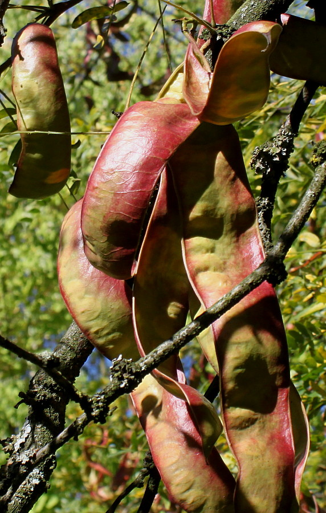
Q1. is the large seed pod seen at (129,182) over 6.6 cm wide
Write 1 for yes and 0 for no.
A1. 0

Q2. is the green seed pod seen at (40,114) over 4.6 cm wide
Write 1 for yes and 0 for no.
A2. 0

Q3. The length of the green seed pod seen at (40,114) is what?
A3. Looks like 9.1 cm.

